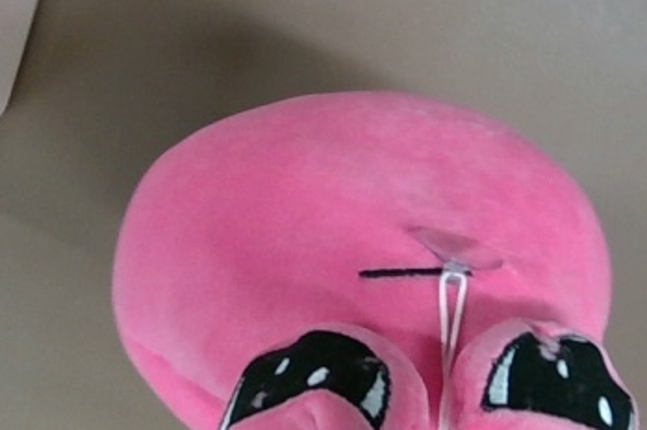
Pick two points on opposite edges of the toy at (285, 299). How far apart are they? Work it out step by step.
Real span ≈ 15.5 cm
Endpoints: (114, 283), (603, 331)
Apparent span = √((603 − 114)² + (331 − 283)²) = 491 px
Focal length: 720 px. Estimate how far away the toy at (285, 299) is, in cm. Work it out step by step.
Distance from the camera = focal length × real span / apparent span = 720 × 15.5 / 491 = 22.7 cm
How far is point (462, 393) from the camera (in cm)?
18.3
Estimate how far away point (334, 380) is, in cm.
16.7
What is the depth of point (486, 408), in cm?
17.5
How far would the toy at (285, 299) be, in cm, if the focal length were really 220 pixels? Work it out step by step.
Distance from the camera = focal length × real span / apparent span = 220 × 15.5 / 491 = 6.9 cm
